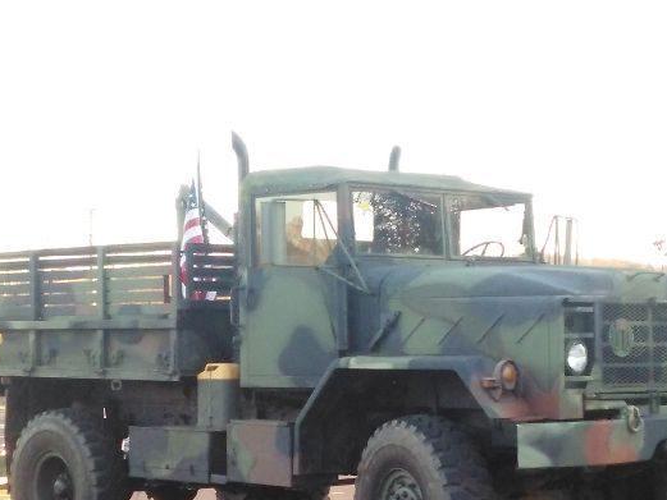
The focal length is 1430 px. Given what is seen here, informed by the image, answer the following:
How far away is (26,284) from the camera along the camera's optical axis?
11742 millimetres

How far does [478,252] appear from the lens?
1027cm

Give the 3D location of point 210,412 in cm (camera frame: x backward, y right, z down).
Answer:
(-1034, -89, 118)

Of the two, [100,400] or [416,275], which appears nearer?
[416,275]

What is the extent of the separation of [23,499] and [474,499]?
4622 mm

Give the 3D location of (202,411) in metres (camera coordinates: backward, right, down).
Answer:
(-10.40, -0.95, 1.18)

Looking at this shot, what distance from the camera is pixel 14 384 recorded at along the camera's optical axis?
484 inches

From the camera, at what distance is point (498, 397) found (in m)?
8.41

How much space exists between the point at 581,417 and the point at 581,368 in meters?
0.30

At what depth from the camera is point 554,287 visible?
28.4 feet

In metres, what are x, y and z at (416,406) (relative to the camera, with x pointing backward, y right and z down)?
(-9.40, 0.55, 1.03)

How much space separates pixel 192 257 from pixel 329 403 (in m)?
1.70

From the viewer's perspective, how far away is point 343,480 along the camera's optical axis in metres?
10.6

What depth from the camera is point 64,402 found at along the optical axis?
1216 cm

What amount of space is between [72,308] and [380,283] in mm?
2999

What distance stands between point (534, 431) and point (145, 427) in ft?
12.7

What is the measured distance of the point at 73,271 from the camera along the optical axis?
11337mm

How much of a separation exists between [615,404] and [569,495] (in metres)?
1.05

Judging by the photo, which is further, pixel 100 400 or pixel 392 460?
pixel 100 400

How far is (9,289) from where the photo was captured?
1194 centimetres
